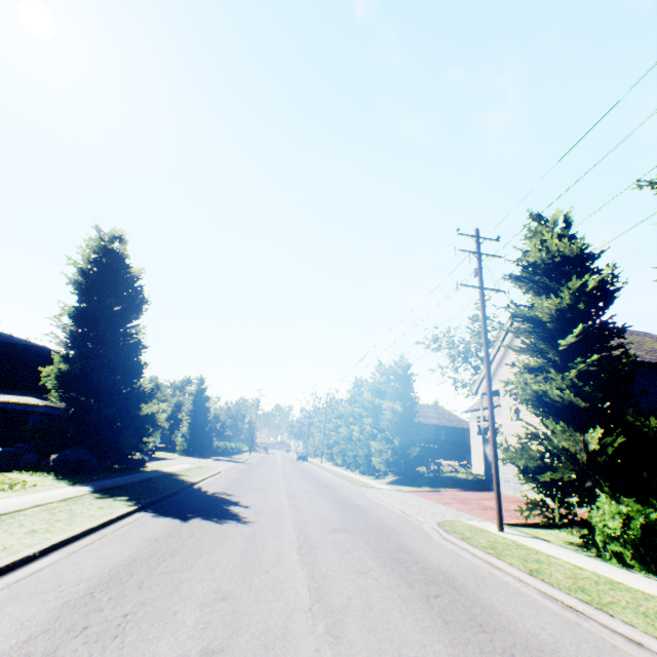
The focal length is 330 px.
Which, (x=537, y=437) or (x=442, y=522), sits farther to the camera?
(x=537, y=437)

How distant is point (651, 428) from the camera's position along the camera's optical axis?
29.3ft

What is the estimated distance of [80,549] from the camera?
5.90 meters

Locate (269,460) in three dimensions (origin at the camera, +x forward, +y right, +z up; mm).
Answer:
(49125, -8827, -19727)

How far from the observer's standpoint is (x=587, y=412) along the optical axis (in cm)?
1049

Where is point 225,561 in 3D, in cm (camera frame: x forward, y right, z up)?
(598, -188, -423)

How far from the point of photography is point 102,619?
377cm

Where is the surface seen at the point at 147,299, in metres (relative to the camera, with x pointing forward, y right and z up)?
(21.53, -11.88, 1.92)

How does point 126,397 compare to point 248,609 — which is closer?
point 248,609

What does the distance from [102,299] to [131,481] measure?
1084cm

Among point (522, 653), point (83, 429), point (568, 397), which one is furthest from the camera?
point (83, 429)

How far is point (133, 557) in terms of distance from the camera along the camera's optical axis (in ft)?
18.8

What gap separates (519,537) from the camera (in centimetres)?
1012

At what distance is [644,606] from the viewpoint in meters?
5.48

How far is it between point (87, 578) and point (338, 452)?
131 ft

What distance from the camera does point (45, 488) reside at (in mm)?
11188

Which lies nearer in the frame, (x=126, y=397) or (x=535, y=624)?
(x=535, y=624)

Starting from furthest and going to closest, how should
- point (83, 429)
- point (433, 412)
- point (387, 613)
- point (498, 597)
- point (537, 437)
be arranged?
point (433, 412), point (83, 429), point (537, 437), point (498, 597), point (387, 613)

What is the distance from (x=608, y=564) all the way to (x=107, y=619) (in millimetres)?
10535

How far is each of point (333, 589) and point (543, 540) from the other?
27.6 ft

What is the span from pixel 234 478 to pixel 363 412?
57.0 feet

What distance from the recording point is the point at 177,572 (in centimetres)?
529

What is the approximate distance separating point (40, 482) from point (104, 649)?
12.4m
